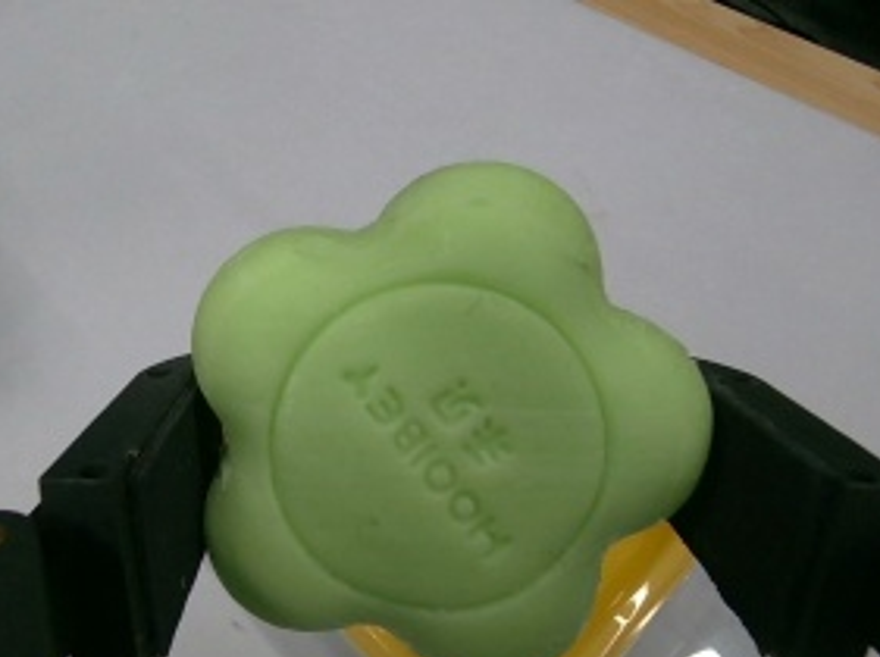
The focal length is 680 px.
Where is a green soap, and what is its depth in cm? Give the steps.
Pixel: (461, 414)
Opposite edges: (279, 231), (578, 633)
Apparent span = √((578 − 279)² + (633 − 231)²) = 501 px
True span ≈ 5.7 cm
Distance from the camera = focal length × true span ÷ apparent span = 680 × 5.7 ÷ 501 = 7.7 cm
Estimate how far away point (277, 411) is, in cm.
7.5
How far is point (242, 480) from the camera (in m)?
0.078
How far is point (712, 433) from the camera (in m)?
0.084
